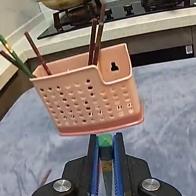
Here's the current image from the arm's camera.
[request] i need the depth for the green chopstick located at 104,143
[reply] Roughly 12.0 centimetres.
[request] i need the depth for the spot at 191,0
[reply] Roughly 85.0 centimetres.
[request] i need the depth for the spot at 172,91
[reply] Roughly 48.2 centimetres.
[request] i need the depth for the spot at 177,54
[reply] Roughly 82.5 centimetres.
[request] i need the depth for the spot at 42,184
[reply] Roughly 37.4 centimetres.
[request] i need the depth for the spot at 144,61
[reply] Roughly 86.3 centimetres.
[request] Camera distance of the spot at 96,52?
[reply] Roughly 35.7 centimetres.
